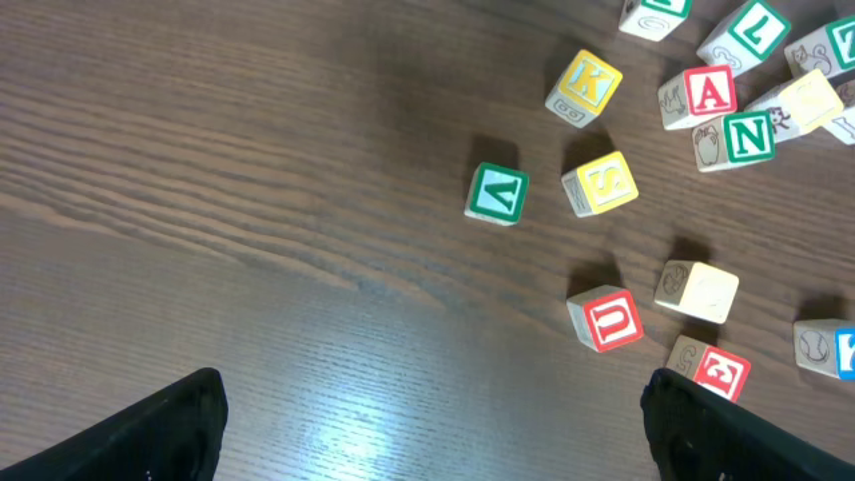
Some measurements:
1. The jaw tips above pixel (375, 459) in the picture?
Yes.
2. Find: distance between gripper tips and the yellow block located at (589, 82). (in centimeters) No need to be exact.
Something like 23 centimetres.
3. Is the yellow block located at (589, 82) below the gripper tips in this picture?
No.
